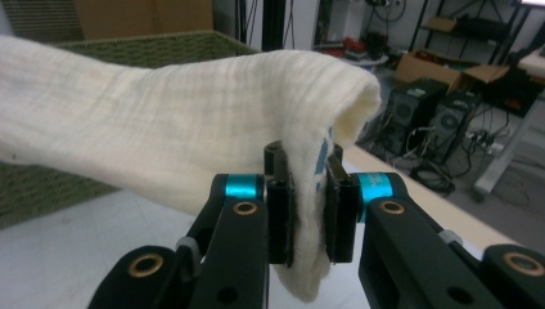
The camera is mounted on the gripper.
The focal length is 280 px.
- Locate the cloth and estimate the distance from the camera (cm). Answer in JSON.
- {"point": [160, 140], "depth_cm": 14}
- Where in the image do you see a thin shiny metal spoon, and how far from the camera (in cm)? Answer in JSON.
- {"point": null, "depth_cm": null}
- Locate the basket with one point. Answer in JSON.
- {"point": [160, 41]}
